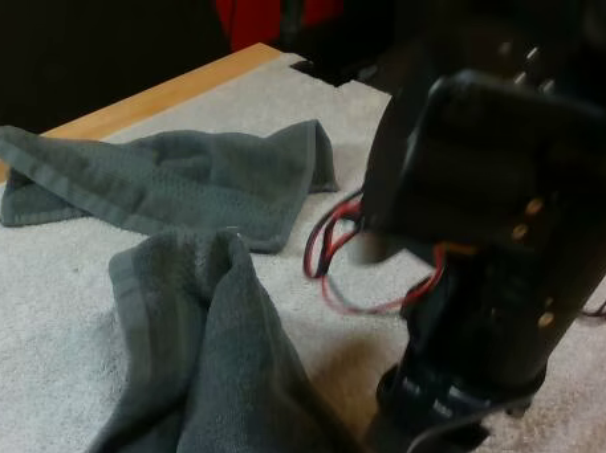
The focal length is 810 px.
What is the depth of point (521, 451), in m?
0.502
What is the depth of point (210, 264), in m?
0.538
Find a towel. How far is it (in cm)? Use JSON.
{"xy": [247, 184], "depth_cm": 67.6}
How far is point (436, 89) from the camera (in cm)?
26.1
